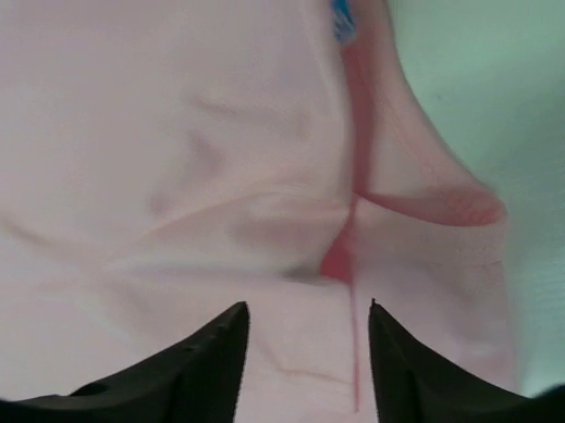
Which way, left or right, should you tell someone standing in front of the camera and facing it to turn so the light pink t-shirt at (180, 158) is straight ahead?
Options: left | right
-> right
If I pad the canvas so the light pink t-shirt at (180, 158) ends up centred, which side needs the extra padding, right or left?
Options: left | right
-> left
